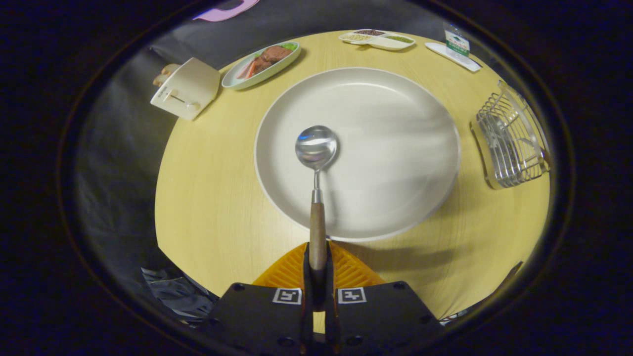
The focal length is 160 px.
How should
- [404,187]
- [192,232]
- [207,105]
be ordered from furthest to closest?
[207,105] → [192,232] → [404,187]

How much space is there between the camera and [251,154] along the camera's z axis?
208mm

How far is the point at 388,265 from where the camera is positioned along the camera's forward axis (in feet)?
0.43

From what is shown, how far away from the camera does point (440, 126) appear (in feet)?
0.39

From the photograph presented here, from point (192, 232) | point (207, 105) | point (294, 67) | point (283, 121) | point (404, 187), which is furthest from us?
point (207, 105)

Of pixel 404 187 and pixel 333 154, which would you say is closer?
pixel 404 187

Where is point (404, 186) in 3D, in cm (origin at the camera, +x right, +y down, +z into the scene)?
(7.9, 0.2, 13.7)

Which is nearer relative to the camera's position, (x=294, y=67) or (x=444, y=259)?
(x=444, y=259)

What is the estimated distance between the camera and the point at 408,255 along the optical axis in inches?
5.01

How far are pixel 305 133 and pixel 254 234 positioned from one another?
14.7cm

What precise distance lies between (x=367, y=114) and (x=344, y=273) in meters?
0.18

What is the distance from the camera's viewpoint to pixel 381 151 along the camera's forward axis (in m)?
0.15

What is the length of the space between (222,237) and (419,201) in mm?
244

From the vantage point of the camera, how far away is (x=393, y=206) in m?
0.13

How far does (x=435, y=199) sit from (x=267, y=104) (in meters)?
0.28

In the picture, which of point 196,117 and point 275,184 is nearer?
point 275,184

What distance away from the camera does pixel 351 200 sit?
0.15 metres

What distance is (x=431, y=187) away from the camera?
12.1 centimetres

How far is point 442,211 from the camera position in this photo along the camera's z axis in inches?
5.00

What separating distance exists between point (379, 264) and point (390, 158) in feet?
0.40

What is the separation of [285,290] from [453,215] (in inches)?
6.59

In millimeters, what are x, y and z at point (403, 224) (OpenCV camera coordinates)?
(67, 37, 113)

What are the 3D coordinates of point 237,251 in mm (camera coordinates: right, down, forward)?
(-108, 101, 177)
